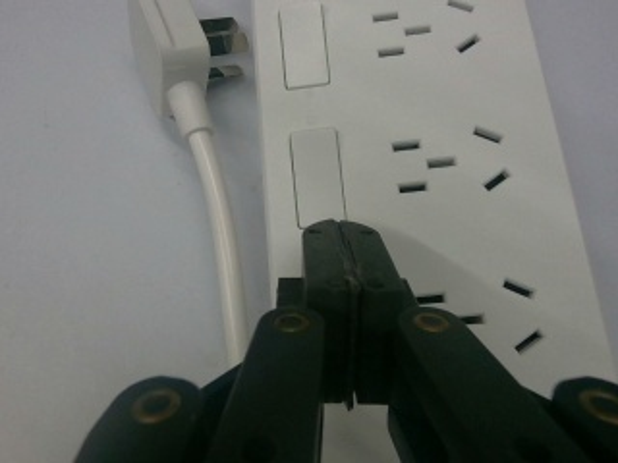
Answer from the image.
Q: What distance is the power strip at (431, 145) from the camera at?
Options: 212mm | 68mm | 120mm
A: 120mm
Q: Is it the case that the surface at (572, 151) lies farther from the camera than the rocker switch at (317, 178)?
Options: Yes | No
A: Yes
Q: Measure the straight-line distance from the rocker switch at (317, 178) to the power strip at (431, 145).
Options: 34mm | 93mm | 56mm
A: 34mm
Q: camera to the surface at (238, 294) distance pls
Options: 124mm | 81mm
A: 124mm
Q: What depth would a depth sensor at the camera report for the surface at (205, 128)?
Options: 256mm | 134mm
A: 134mm
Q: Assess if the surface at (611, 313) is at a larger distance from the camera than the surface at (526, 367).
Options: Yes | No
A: Yes
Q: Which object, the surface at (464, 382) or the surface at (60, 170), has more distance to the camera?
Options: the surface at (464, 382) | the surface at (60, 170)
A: the surface at (60, 170)
